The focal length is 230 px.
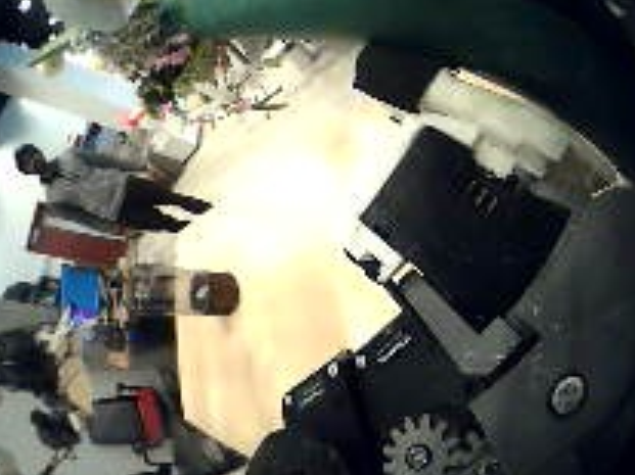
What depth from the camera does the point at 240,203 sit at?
62.2 cm

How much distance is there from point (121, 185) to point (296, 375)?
1.589 m

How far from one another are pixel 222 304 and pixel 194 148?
8.339ft

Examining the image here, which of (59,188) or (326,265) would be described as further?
(59,188)

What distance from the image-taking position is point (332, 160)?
1.516 feet

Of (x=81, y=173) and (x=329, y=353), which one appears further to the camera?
(x=81, y=173)

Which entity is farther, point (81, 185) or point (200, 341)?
point (81, 185)

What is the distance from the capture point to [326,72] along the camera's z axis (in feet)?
4.744

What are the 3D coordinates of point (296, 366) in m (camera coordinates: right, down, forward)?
(-0.034, 0.261, 0.439)

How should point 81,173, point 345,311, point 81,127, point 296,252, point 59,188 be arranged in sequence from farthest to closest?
point 81,127 > point 81,173 > point 59,188 > point 296,252 > point 345,311

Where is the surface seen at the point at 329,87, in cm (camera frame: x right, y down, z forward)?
(12.3, -102.5, 141.1)

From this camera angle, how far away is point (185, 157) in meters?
2.424

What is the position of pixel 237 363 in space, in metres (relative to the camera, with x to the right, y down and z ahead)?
(-0.189, 0.328, 0.532)

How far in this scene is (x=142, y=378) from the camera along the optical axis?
183.0cm

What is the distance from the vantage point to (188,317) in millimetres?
702

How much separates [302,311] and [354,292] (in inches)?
4.64

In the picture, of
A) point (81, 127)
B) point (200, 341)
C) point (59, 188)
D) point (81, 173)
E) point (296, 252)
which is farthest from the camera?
point (81, 127)

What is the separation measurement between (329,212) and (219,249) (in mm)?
382

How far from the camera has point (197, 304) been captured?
46.8 centimetres

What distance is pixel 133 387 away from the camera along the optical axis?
1.415 meters

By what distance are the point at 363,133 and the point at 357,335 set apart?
370 mm

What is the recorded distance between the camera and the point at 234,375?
0.532 meters

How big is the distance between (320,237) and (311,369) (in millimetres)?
256
